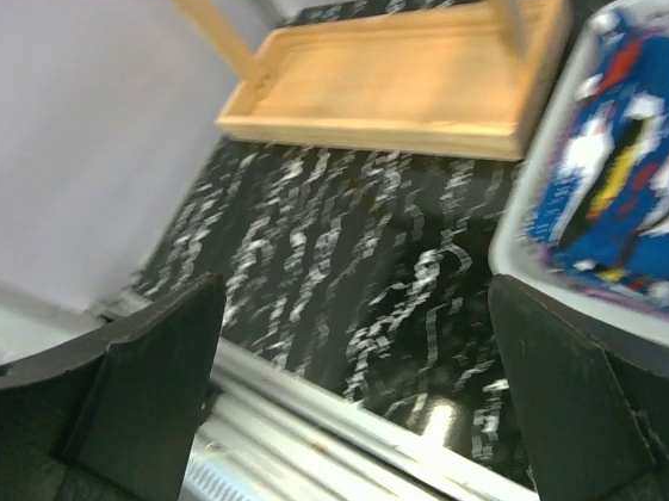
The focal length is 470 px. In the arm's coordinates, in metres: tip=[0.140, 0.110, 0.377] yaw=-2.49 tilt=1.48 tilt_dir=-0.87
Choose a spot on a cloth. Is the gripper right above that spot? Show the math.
Cloth: at (636, 216)
Spot straight below the gripper: (555, 444)
Gap right in the picture: about 0.117 m
Gap up in the picture: about 0.151 m
Picture right, in the arm's axes = (cos(yaw), sin(yaw)) = (cos(-2.49), sin(-2.49)) = (-0.795, -0.606)
Picture up, in the arm's axes = (-sin(yaw), cos(yaw)) = (0.606, -0.795)
Move = gap right * picture right + gap up * picture up = 0.117 * (-0.795, -0.606) + 0.151 * (0.606, -0.795) = (-0.002, -0.191) m
New position = tip + move = (0.140, 0.110) + (-0.002, -0.191) = (0.138, -0.081) m
Length of the move = sqrt((-0.002)^2 + (-0.191)^2) = 0.191 m
Lined up (within 0.02 m)? 0.191 >= 0.02, so no
